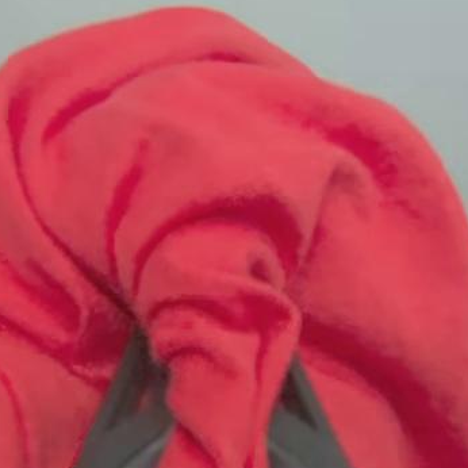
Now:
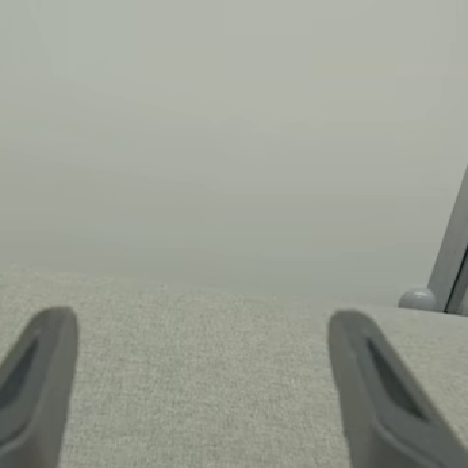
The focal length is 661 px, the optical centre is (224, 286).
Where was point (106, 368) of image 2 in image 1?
out of view
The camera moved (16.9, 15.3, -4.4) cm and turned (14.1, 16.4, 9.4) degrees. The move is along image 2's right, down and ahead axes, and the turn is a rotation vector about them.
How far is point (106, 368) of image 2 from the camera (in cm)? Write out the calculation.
Match in image 1: out of view, so can't triangulate
Depth ≈ 33.1 cm
